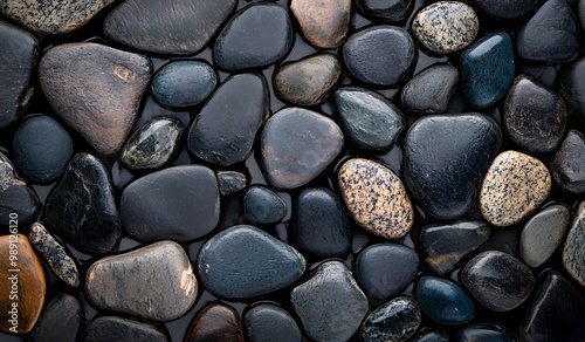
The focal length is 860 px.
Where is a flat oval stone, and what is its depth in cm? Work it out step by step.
Position in the image: (144, 282)
Opposite edges: (85, 284), (195, 281)
Apparent span = √((195 - 85)² + (284 - 281)²) = 110 px
Actual span ≈ 5.6 cm
Depth = focal length × actual span / apparent span = 860 × 5.6 / 110 = 43.8 cm
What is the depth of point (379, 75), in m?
0.452
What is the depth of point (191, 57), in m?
0.454
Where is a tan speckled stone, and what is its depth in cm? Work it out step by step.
Position in the image: (376, 198)
Opposite edges: (346, 162), (405, 234)
Apparent span = √((405 - 346)² + (234 - 162)²) = 93 px
Actual span ≈ 4.8 cm
Depth = focal length × actual span / apparent span = 860 × 4.8 / 93 = 44.4 cm
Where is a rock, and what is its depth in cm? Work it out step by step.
Position in the image: (95, 90)
Opposite edges: (52, 48), (131, 125)
Apparent span = √((131 - 52)² + (125 - 48)²) = 110 px
Actual span ≈ 5.7 cm
Depth = focal length × actual span / apparent span = 860 × 5.7 / 110 = 44.6 cm
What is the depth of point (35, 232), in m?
0.446
